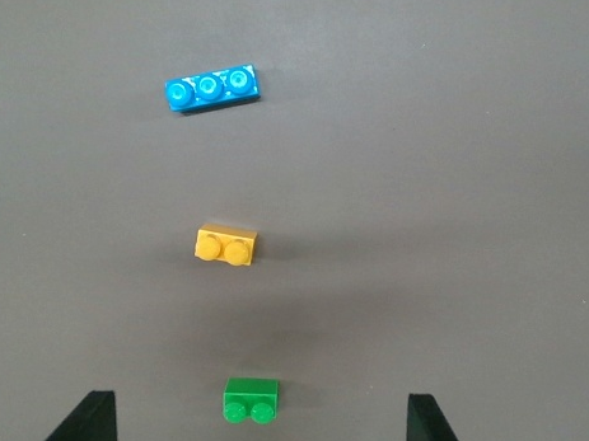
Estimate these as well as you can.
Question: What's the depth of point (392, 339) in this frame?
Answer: 23.9 in.

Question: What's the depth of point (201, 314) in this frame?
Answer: 23.7 in.

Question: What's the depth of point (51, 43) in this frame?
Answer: 21.3 in.

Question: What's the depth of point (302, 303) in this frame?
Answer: 23.6 in.

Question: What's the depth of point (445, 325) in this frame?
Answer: 23.8 in.

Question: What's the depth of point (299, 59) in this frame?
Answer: 21.4 in.

